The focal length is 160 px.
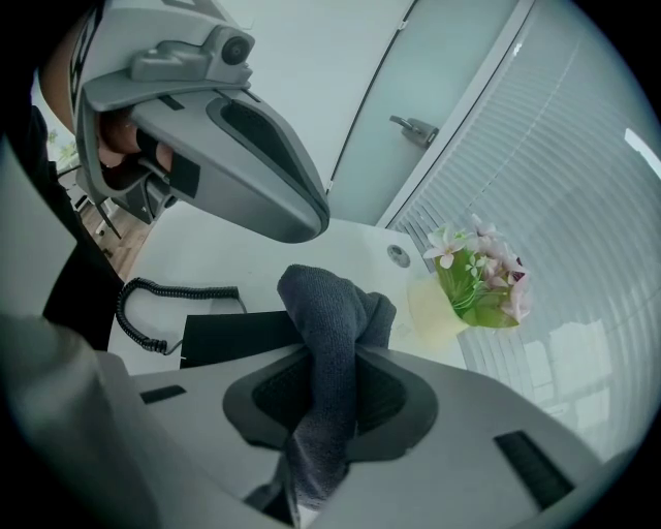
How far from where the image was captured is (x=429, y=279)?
0.250m

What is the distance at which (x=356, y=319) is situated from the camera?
0.106m

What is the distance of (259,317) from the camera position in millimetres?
127

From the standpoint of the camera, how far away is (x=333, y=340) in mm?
88

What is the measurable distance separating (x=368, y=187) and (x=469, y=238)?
2.233 ft

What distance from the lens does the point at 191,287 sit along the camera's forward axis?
160 millimetres

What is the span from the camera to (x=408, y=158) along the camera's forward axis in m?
0.477

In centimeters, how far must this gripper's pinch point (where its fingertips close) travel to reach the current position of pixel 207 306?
16.0

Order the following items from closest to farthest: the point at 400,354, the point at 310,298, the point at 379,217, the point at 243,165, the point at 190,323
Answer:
the point at 243,165
the point at 400,354
the point at 310,298
the point at 190,323
the point at 379,217

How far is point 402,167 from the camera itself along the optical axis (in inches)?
20.17

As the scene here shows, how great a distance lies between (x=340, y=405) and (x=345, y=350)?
0.103 ft

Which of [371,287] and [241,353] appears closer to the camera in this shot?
[241,353]

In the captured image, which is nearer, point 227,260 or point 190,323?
point 190,323

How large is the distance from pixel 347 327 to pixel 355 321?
0.010 meters

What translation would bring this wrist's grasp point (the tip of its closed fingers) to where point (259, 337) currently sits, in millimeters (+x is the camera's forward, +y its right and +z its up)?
(11, -53, -9)

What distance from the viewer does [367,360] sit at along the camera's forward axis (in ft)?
0.262

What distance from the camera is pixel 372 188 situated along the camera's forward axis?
2.344 feet

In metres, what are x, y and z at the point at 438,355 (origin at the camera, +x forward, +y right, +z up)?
(0.233, 0.200, -0.172)

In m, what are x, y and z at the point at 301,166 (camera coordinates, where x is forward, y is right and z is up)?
(0.078, -0.017, 0.054)

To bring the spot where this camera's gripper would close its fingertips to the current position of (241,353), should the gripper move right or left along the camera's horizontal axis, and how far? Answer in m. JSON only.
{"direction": "left", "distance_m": 0.069}

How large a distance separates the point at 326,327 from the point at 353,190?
0.976 metres

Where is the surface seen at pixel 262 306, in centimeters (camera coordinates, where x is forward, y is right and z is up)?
(19.2, -9.0, -5.6)

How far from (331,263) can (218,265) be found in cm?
17.9

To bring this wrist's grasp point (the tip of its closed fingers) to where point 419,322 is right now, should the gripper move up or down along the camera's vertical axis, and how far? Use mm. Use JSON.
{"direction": "down", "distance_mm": 51}

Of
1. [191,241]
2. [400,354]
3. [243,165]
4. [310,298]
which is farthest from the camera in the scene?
[191,241]

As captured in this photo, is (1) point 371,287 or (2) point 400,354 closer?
(2) point 400,354

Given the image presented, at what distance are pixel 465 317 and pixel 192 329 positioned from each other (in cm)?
35.1
